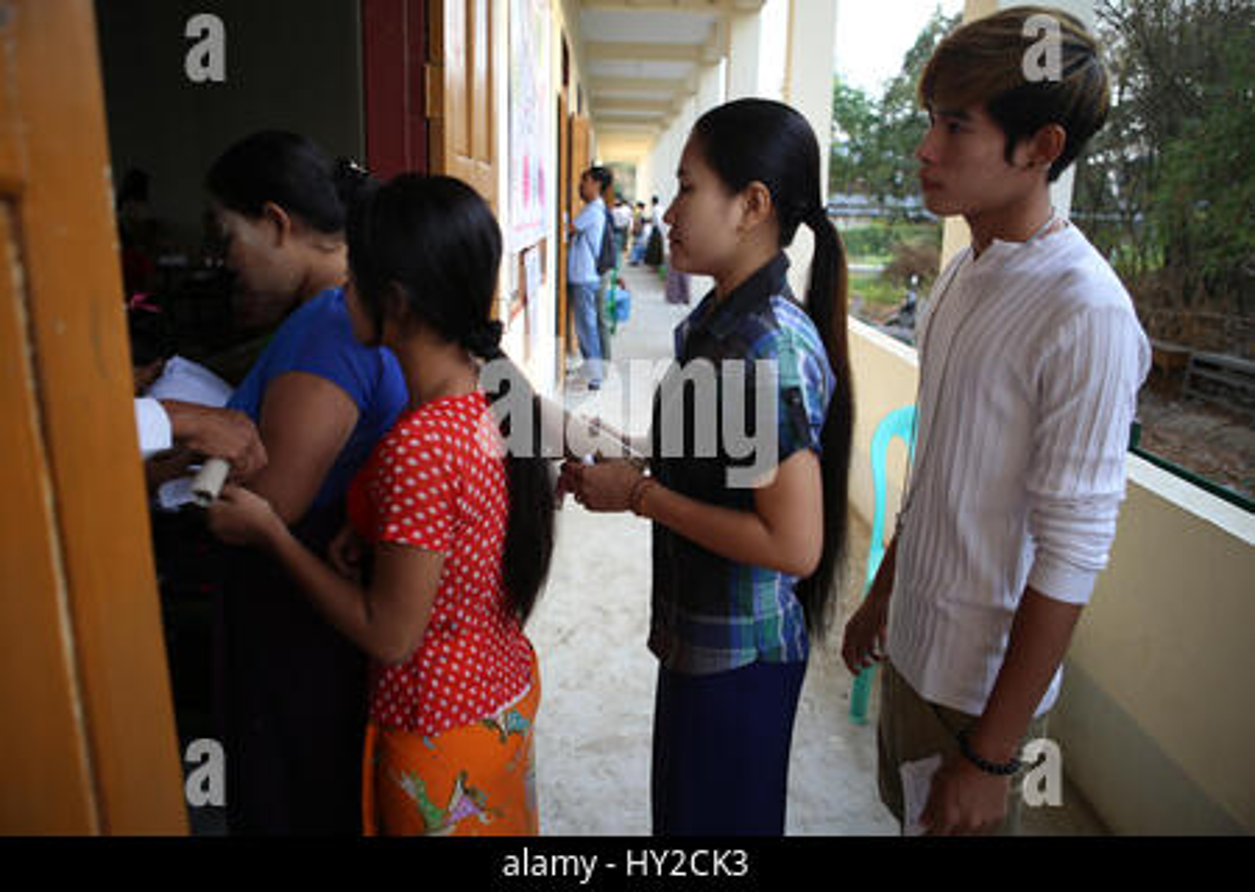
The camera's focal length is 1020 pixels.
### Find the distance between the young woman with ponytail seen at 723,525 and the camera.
1.42 metres.

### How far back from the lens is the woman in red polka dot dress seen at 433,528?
1.33 metres.

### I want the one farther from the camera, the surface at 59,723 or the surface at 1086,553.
The surface at 1086,553.

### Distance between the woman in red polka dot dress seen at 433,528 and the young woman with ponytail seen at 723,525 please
0.40 metres.

